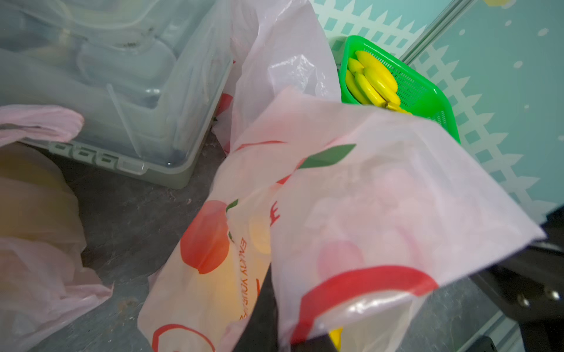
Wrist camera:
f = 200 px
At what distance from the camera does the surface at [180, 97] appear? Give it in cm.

19.3 cm.

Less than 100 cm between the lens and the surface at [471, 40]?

Yep.

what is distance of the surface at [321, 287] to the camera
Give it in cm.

6.5 cm.

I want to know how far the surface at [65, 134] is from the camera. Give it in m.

0.157 m.

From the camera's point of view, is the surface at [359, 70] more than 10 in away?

Yep.

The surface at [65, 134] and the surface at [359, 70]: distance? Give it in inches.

23.4 in.

